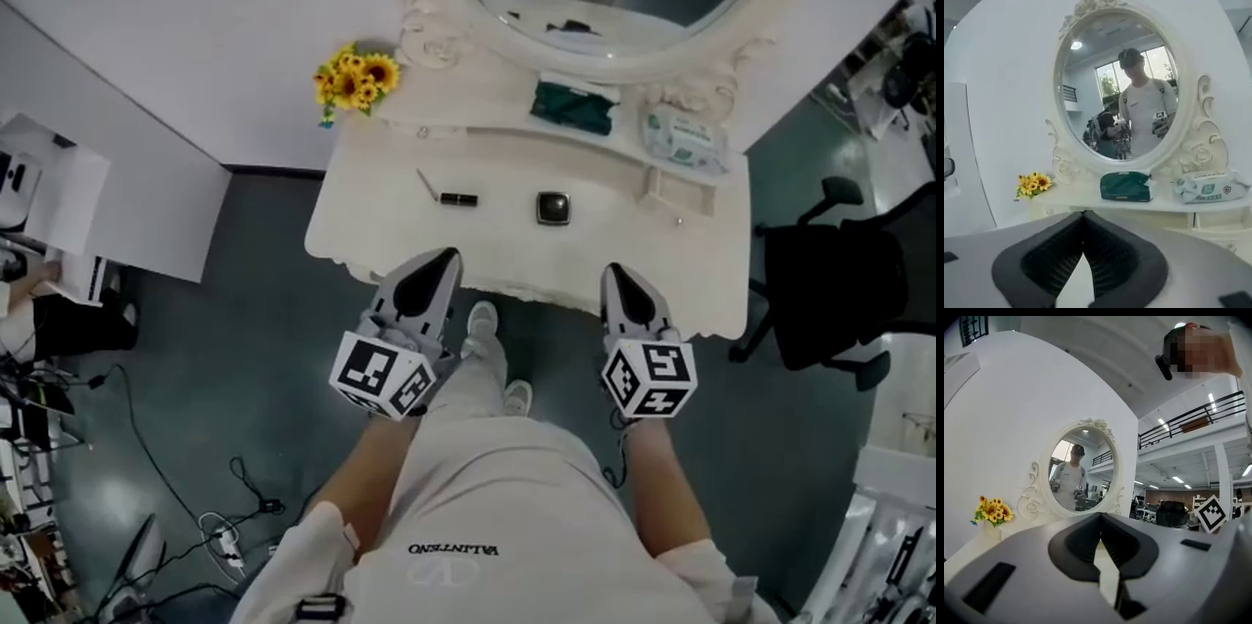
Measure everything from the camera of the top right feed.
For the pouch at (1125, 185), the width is 3.4 inches.
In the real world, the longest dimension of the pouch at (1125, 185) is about 5.9 inches.
